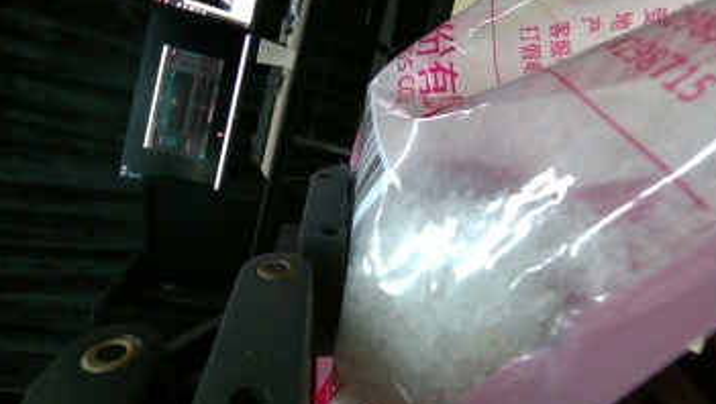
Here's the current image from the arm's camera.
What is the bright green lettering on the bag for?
The lettering on the bag is pinkish red, not green.
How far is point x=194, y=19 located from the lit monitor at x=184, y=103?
0.31 meters
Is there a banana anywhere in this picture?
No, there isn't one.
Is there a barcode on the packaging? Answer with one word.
Yes
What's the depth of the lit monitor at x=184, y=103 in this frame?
1.71 meters
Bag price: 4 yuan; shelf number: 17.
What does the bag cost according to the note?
4 yuan
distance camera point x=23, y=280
2.12 meters
